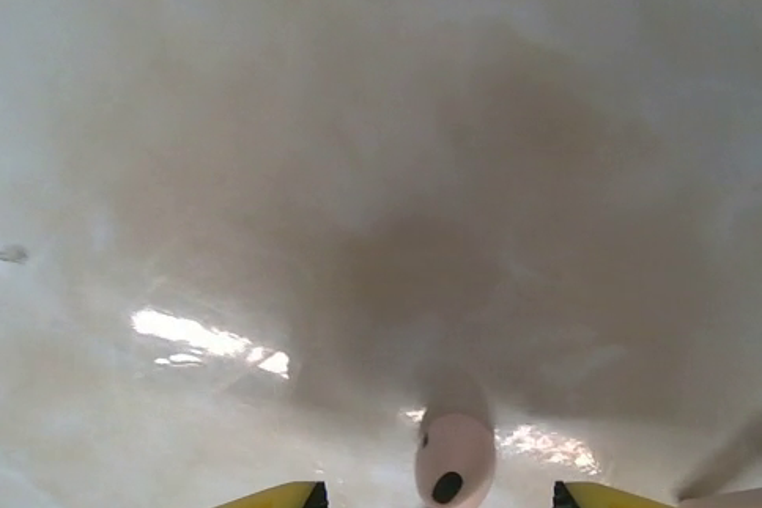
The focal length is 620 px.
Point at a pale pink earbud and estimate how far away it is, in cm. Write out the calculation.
Position in the image: (457, 453)
Opposite edges: (418, 486), (487, 492)
Size in the image = √((487 − 418)² + (492 − 486)²) = 69 px
True size ≈ 1.2 cm
Depth = focal length × true size ÷ size in the image = 620 × 1.2 ÷ 69 = 10.8 cm
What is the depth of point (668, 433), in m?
0.11
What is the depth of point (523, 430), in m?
0.11
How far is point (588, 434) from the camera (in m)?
0.11
